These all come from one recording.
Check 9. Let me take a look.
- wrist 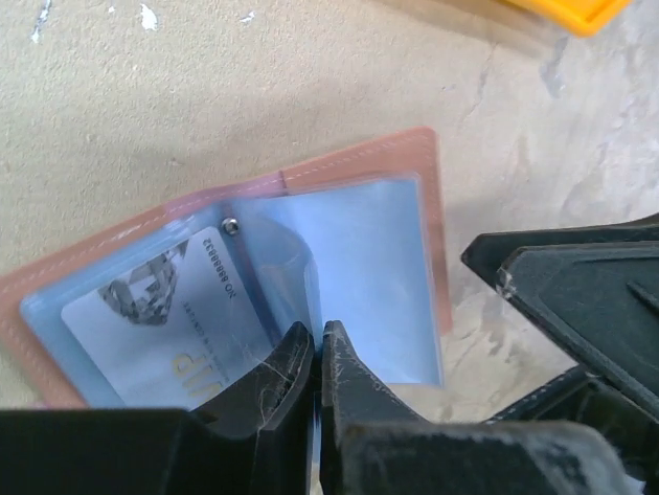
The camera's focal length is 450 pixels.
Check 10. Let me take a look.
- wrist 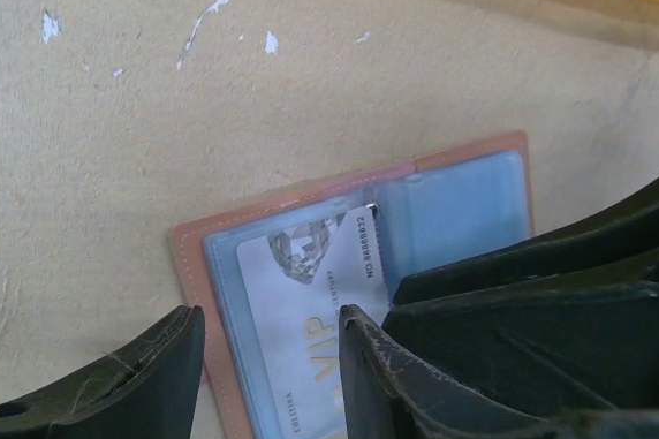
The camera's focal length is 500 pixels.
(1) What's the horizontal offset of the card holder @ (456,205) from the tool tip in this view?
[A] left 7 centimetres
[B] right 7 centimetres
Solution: B
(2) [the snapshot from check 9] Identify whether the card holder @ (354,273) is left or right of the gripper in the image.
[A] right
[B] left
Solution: A
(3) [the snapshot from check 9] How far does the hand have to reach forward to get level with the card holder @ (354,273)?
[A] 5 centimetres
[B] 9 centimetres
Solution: A
